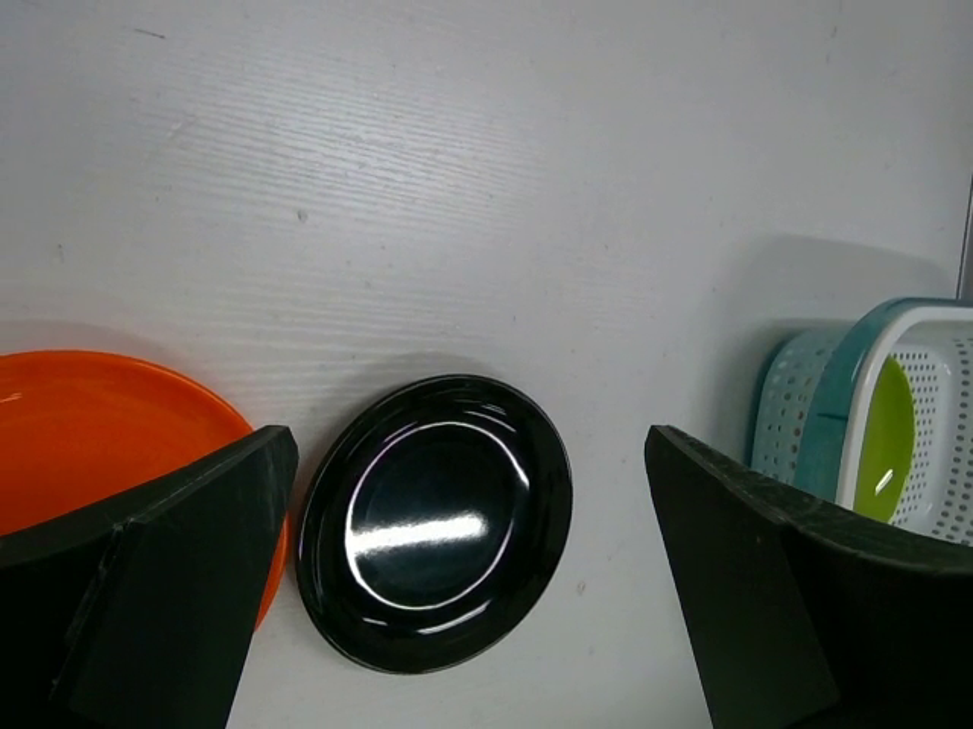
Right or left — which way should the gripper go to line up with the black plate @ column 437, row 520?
left
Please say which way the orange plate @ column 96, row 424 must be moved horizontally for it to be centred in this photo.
right
